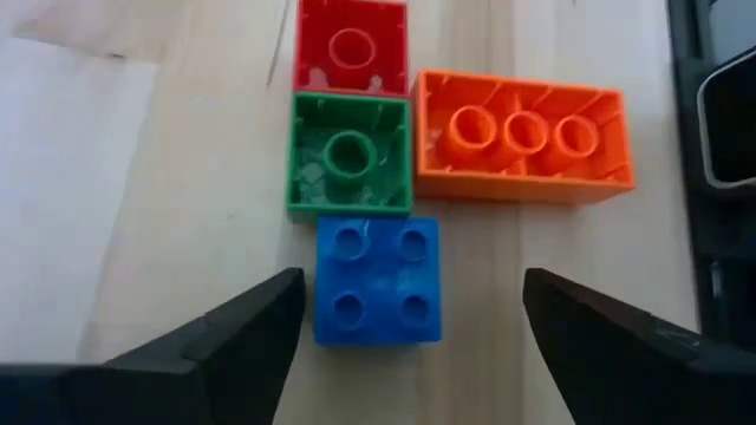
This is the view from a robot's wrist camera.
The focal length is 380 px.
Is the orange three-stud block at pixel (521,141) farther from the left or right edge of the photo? Left.
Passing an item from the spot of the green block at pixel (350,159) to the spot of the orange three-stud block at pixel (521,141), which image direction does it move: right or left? Right.
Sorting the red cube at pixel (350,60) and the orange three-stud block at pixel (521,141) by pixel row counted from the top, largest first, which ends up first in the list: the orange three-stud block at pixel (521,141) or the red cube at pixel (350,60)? The orange three-stud block.
